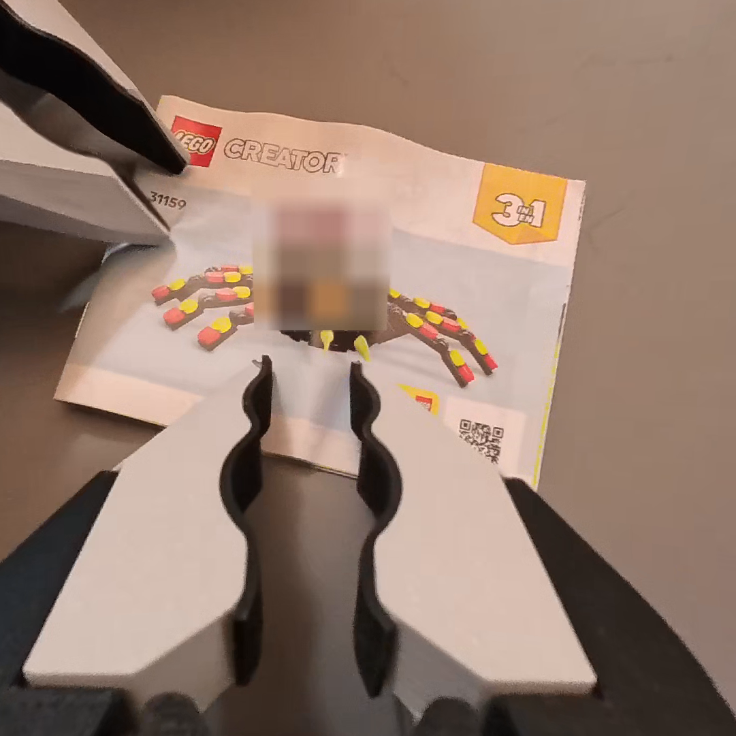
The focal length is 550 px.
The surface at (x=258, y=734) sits 5 inches from the camera.
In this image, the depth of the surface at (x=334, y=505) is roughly 6 inches.
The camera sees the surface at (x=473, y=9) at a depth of 8 inches.
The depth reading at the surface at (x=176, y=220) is 7 inches.
